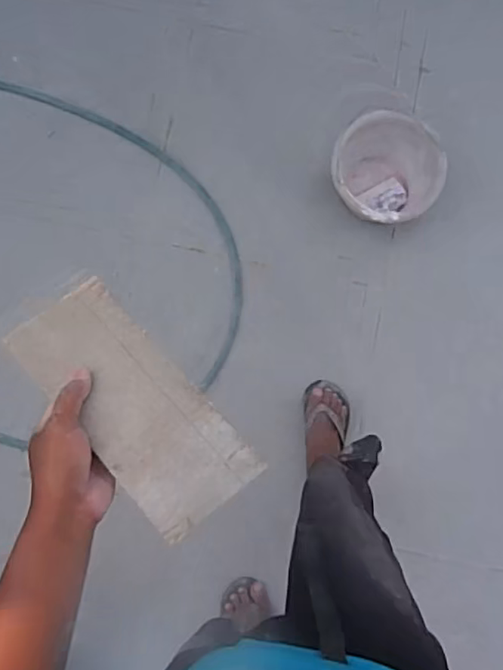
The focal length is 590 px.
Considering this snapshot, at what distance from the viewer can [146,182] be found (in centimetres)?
137.3

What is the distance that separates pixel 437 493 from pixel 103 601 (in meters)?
0.775

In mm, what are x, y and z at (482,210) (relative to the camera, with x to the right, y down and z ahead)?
(561, -301, 1430)

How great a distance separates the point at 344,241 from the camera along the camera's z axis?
139.0cm

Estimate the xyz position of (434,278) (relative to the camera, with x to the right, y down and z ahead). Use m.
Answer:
(0.427, -0.131, 1.370)

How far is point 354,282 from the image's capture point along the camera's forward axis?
1383 millimetres

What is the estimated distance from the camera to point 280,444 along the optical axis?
130.4cm

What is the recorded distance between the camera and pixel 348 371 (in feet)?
4.447

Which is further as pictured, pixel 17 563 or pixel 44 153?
pixel 44 153

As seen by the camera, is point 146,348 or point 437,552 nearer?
point 146,348

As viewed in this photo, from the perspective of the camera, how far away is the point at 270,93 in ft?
4.523

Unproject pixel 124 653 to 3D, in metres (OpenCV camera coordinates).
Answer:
(-0.254, 0.640, 1.155)

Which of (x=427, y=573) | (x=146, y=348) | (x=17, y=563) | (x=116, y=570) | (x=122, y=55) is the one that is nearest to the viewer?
(x=17, y=563)

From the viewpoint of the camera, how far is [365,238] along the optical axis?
1393 mm

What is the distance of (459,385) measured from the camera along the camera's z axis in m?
1.367

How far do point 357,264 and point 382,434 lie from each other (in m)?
0.405

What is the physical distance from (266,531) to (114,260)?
28.02 inches

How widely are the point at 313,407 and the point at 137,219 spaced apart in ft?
1.982

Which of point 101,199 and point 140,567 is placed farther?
point 101,199

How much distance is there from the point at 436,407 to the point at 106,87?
1.119 metres

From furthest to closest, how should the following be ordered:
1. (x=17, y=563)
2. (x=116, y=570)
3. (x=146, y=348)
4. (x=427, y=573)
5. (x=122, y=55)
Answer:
1. (x=122, y=55)
2. (x=427, y=573)
3. (x=116, y=570)
4. (x=146, y=348)
5. (x=17, y=563)

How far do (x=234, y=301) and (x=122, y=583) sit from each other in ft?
2.146

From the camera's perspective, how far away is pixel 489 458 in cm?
136.7
